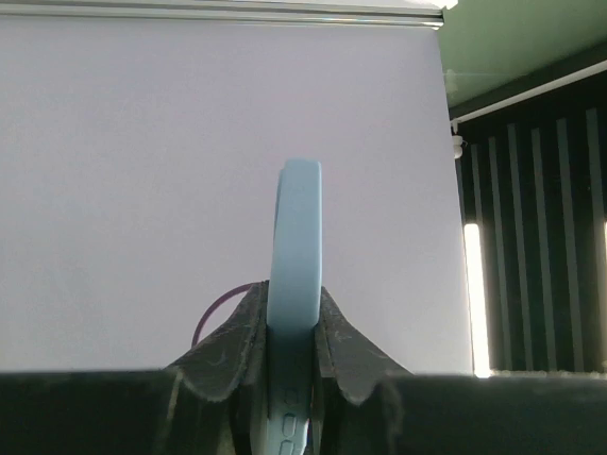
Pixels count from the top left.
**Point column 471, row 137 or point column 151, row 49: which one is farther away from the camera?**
Point column 471, row 137

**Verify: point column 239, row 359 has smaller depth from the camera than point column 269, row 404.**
Yes

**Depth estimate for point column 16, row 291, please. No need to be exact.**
30 inches

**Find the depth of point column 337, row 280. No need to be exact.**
36 inches

